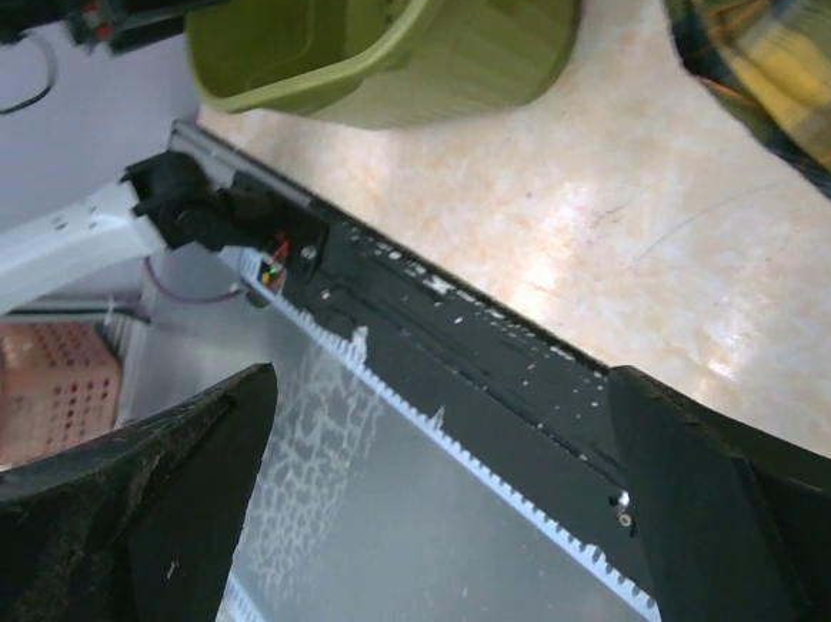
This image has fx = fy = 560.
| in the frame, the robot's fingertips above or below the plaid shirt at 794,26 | below |
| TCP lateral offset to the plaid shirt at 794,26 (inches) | right by 7.2 |
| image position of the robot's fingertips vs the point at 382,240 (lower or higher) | lower |
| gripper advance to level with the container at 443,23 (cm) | 21.5 |
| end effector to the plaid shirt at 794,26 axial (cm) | 21.1 |
